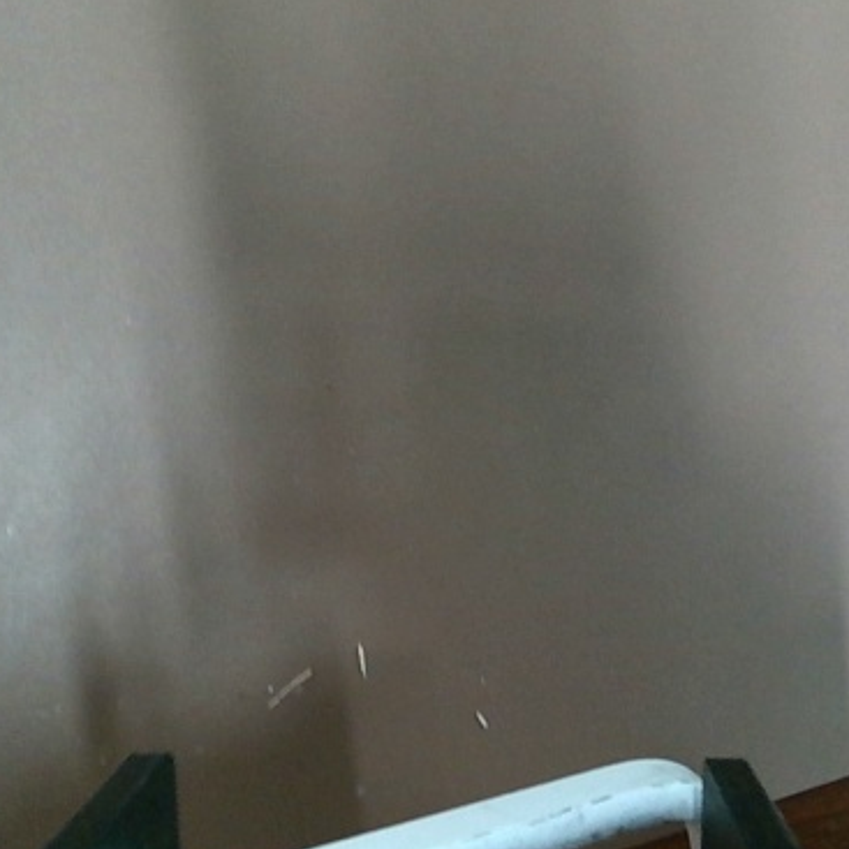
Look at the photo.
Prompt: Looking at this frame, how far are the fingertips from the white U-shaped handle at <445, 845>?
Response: 1.9 cm

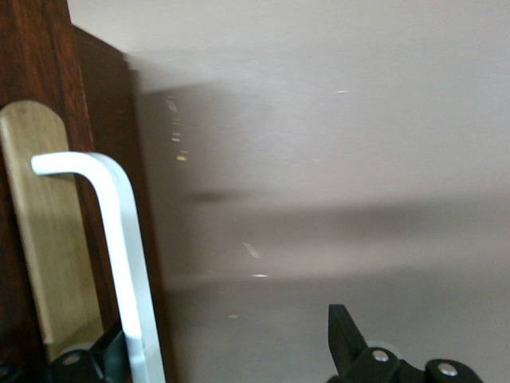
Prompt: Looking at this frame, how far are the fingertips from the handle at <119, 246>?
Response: 7.6 cm

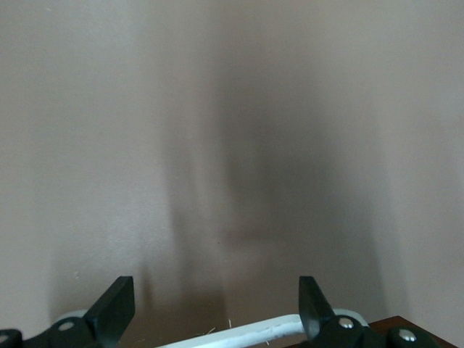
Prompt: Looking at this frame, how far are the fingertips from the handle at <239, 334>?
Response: 3.5 cm

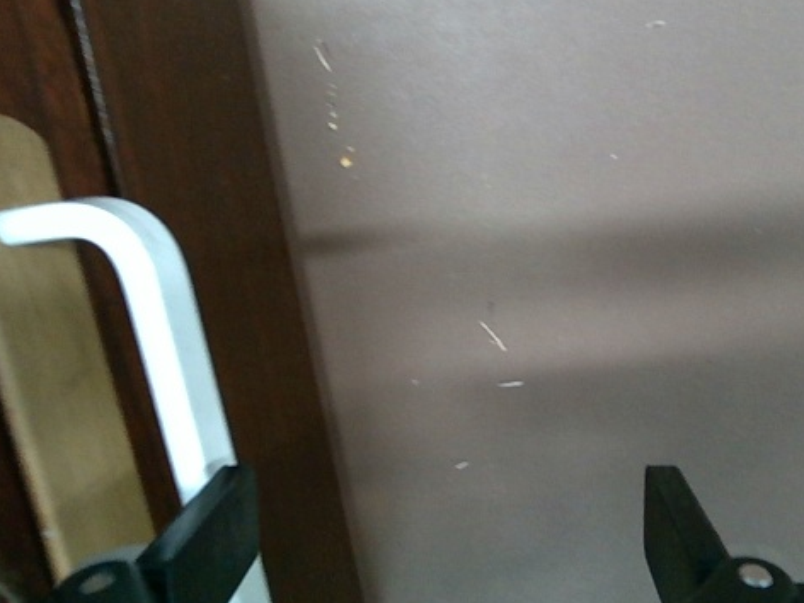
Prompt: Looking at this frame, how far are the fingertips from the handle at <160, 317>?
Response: 7.9 cm

